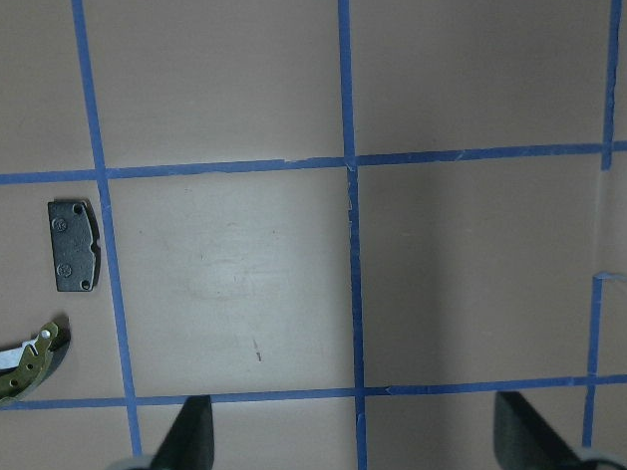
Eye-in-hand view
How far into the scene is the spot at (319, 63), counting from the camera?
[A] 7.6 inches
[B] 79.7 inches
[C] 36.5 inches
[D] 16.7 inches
D

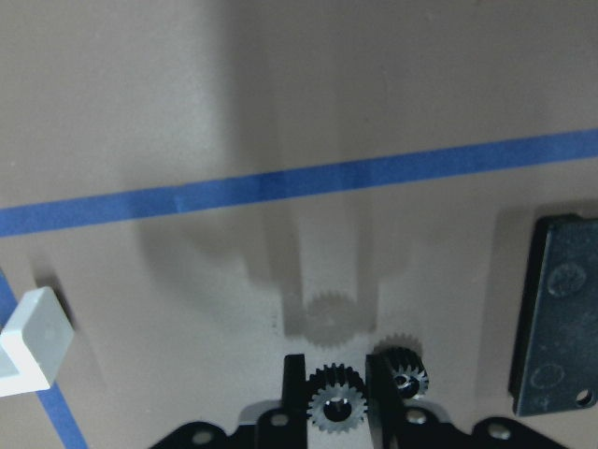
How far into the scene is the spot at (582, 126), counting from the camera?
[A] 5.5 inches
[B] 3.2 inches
A

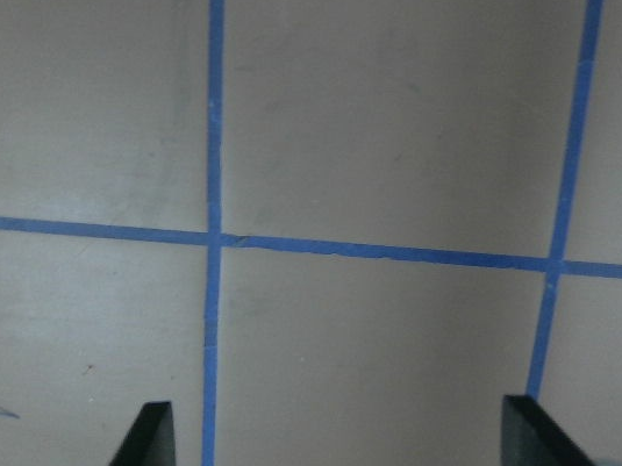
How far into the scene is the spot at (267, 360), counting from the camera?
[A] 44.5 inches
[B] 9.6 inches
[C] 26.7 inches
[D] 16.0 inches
D

